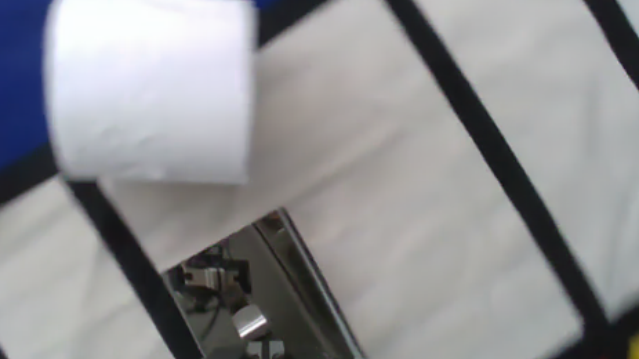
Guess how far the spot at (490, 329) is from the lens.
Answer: 47 centimeters
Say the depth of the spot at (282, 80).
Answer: 45 centimeters
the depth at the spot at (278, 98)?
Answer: 45 centimeters
